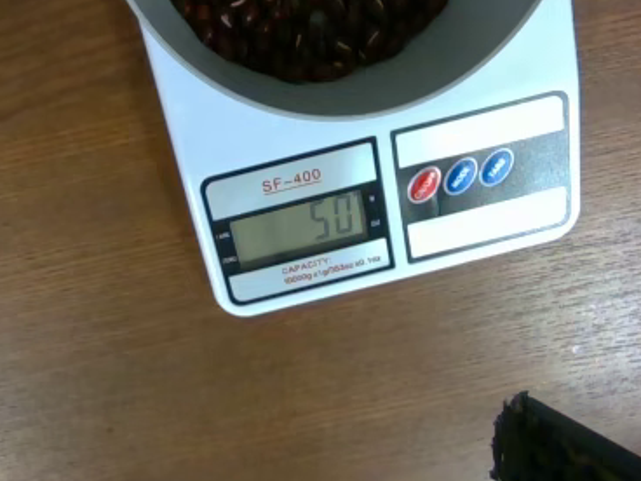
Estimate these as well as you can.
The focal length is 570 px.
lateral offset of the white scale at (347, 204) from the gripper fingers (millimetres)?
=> Right by 41 millimetres
